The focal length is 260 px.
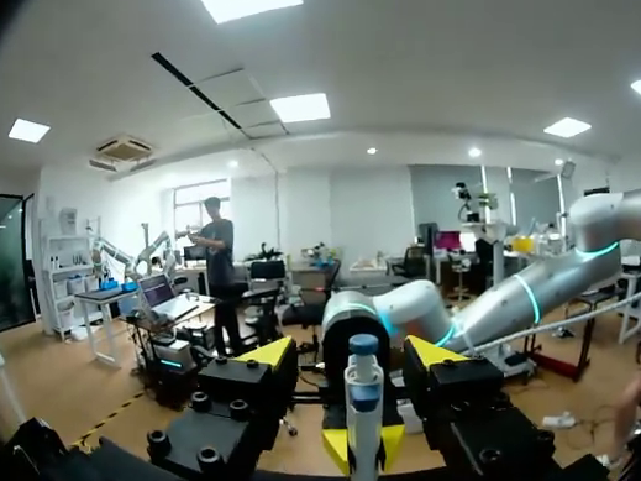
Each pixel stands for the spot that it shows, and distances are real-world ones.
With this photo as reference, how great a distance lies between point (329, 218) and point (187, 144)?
9.269 ft

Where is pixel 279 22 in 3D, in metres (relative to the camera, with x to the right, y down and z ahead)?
(-0.325, -1.462, 1.306)

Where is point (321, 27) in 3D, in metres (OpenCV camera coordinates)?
(-0.039, -1.484, 1.392)

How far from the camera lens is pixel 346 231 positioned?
4878mm

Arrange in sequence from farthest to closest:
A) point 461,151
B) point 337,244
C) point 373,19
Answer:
point 337,244 > point 461,151 > point 373,19

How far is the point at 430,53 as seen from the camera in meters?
1.607

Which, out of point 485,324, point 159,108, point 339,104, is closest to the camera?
point 485,324

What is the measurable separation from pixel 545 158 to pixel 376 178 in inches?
140.81

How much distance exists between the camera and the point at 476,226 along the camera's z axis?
178.9 centimetres

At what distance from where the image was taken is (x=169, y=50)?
1.317 m

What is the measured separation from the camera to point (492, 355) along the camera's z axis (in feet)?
5.678

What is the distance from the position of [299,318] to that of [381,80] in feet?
7.623

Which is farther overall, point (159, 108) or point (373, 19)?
point (159, 108)

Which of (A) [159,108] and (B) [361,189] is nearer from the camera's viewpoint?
(A) [159,108]

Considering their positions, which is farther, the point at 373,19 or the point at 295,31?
the point at 295,31

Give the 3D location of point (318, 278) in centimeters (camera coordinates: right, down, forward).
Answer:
(-3.5, 50.0, 341.0)

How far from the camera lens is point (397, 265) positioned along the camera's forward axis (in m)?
4.439

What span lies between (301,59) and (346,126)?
161.4 cm

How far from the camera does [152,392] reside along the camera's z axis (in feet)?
5.303

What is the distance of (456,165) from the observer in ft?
15.927

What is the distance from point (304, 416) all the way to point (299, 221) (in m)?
3.734

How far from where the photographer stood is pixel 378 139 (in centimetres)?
348.9

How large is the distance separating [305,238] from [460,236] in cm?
302.2
